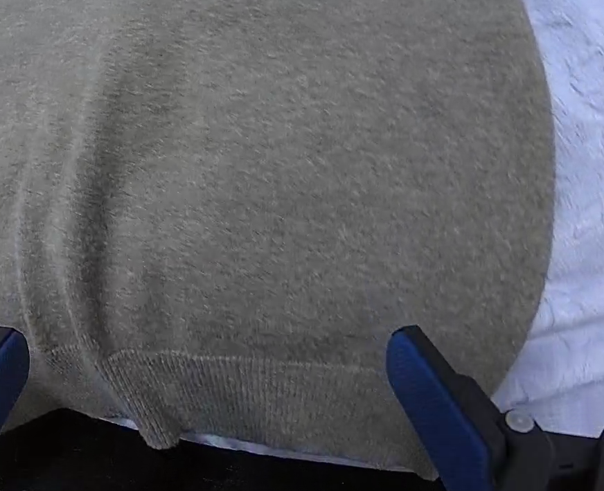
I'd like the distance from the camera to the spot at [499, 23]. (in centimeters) 13.7
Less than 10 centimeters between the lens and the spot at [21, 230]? no
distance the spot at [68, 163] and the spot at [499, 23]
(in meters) 0.194
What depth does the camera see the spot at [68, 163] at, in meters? 0.170
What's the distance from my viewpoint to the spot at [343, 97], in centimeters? 15.0
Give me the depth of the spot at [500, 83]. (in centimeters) 13.9
